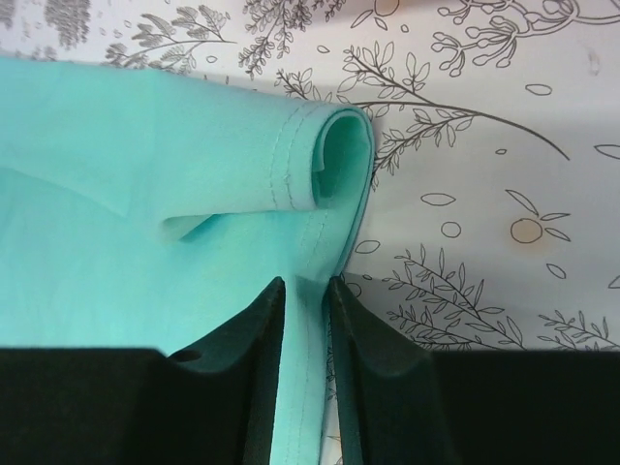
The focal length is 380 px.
From the lens, the cloth at (x=160, y=193) is about 16.4 centimeters away.
The lateral shift required before the jaws line up with the cloth at (x=160, y=193) is 6.3 centimeters left.
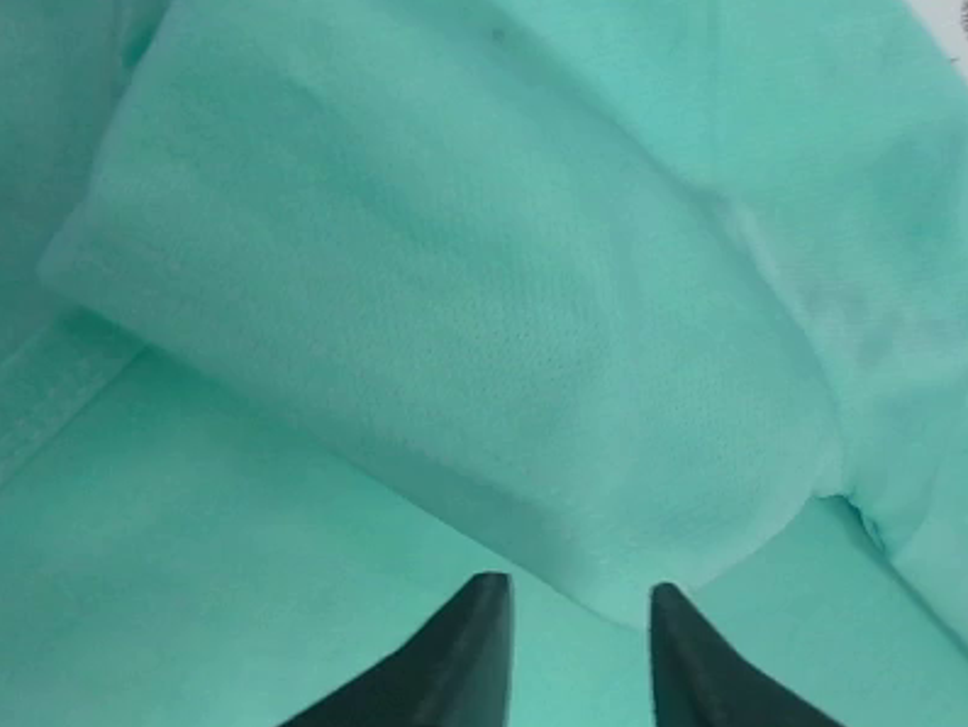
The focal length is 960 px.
From the lens, the mint green t-shirt at (x=310, y=257) is about 15.2 centimeters away.
The lateral shift required before the jaws line up with the mint green t-shirt at (x=310, y=257) is 4.2 centimeters left.
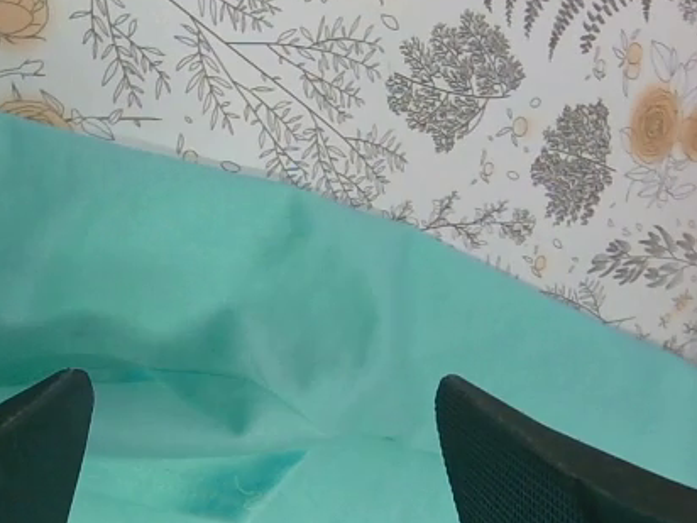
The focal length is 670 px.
From the lens, the floral cloth at (x=557, y=80) is about 31.3 centimeters away.
The lateral shift required before the jaws line up with the floral cloth at (x=557, y=80) is 13.9 centimeters right.
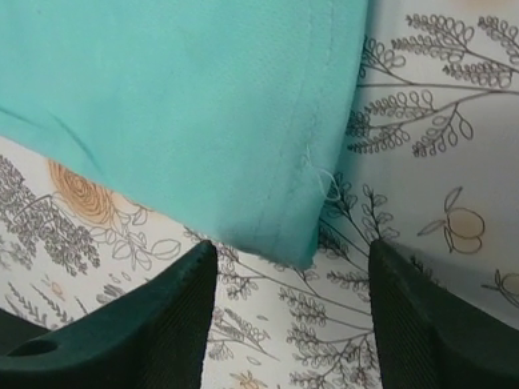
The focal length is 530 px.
From the lens, the cloth at (x=150, y=21) is about 15.9 centimeters away.
The lateral shift required before the jaws line up with the cloth at (x=150, y=21) is 4.3 centimeters left.
